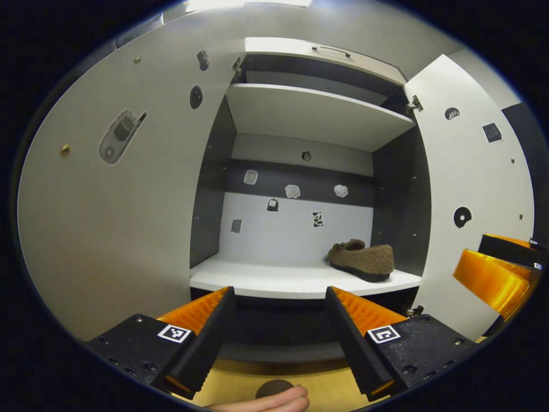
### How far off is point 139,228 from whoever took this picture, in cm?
It's about 12.8cm away.

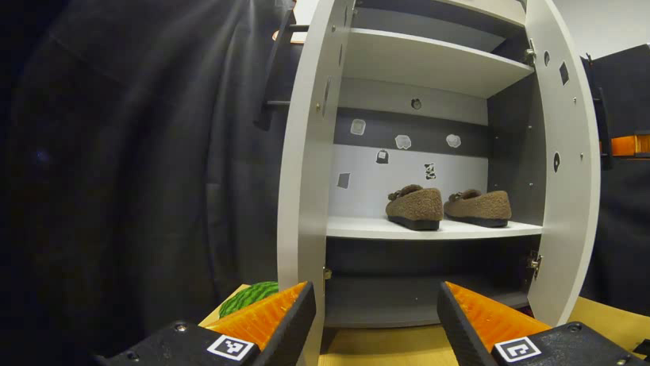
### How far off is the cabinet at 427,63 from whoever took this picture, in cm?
It's about 52.0cm away.

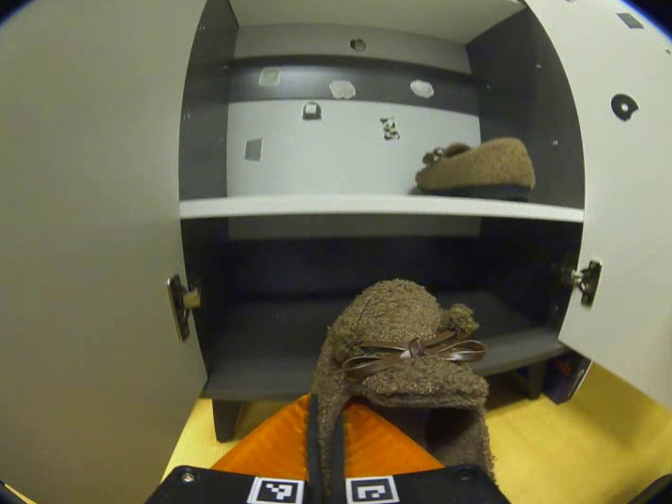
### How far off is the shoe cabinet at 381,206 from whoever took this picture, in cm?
It's about 25.3cm away.

